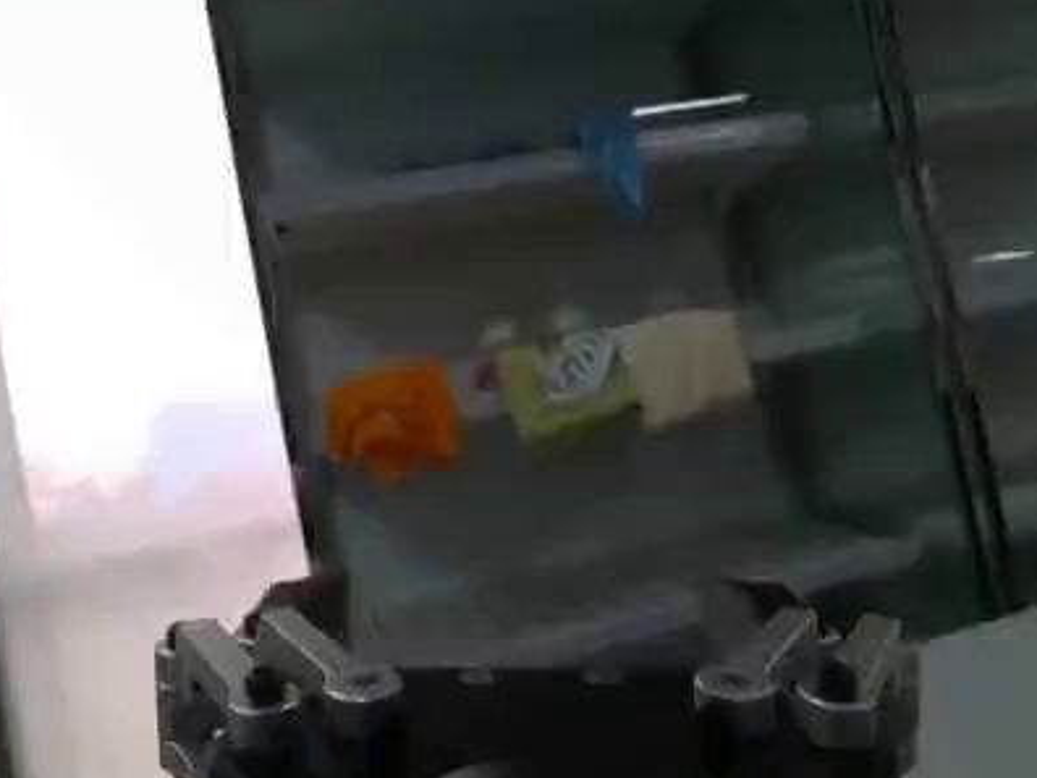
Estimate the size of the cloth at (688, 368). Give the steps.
Actual span: about 15.8 cm
Edges: (669, 314), (704, 413)
Span in the image = sqrt((704 - 669)^2 + (413 - 314)^2) = 105 px
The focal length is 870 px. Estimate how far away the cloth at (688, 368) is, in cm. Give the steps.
Depth = focal length * actual span / span in the image = 870 * 15.8 / 105 = 130.9 cm
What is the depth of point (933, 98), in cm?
136.2
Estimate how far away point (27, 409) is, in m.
1.723
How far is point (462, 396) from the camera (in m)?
1.267
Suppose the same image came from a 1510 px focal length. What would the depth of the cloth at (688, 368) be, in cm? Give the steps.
Depth = focal length * actual span / span in the image = 1510 * 15.8 / 105 = 227.2 cm
